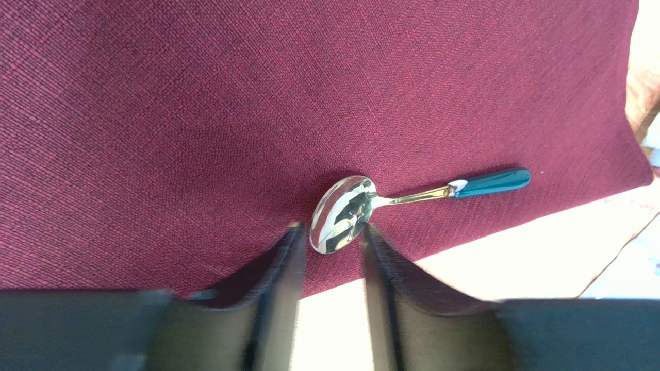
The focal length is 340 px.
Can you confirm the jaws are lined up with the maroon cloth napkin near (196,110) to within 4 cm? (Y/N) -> N
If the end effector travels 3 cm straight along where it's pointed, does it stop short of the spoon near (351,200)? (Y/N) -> N
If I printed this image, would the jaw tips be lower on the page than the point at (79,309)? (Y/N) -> N
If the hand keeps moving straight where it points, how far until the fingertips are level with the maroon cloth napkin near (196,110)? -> 12 mm
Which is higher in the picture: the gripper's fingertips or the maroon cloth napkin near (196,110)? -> the maroon cloth napkin near (196,110)
